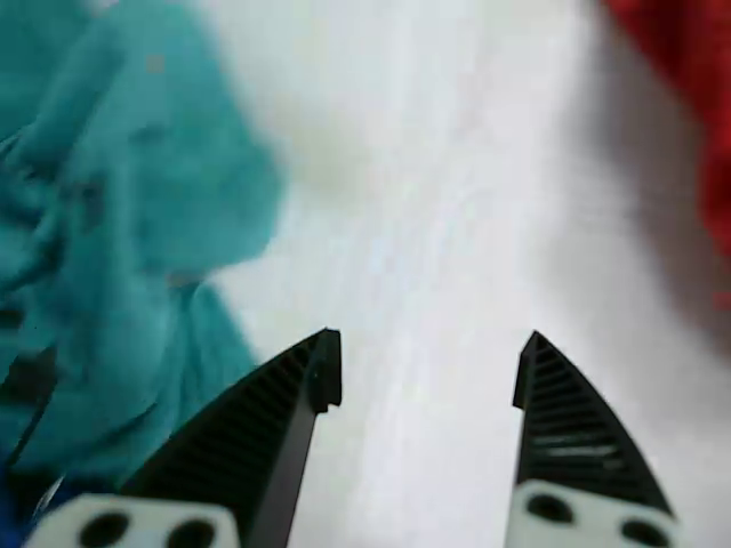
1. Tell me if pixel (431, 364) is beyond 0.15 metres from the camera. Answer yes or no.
yes
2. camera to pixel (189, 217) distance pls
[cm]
Pixel (189, 217) sits about 16.7 centimetres away.
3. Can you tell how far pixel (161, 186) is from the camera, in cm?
The camera is 16.2 centimetres from pixel (161, 186).
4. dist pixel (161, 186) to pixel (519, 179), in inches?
My estimate is 4.8 inches.
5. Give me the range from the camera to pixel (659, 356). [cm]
The depth is 19.5 centimetres.
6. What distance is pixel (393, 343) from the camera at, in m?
Somewhere near 0.202 metres.
